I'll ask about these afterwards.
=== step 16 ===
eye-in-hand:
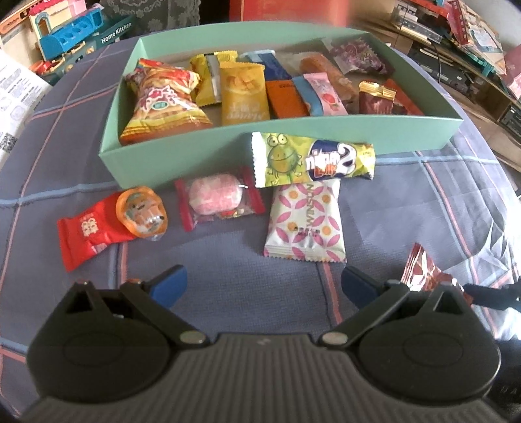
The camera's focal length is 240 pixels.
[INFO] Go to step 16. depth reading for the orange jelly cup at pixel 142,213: 7 inches
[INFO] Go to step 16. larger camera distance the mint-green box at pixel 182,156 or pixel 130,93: pixel 130,93
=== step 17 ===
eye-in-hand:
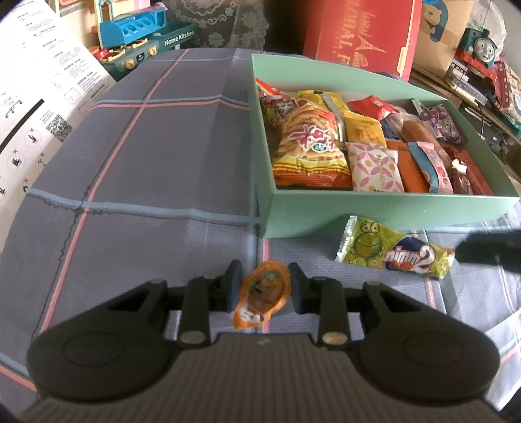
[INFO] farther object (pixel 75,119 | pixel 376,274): pixel 75,119
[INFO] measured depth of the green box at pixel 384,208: 7 inches
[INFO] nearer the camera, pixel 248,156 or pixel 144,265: pixel 144,265
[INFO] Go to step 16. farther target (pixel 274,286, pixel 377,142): pixel 377,142
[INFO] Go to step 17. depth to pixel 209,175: 8 inches
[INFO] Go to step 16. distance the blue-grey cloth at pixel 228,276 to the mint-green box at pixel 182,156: 4 inches
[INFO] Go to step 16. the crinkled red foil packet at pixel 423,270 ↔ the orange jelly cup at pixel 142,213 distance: 9 inches
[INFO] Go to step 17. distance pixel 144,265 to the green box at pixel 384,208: 7 inches
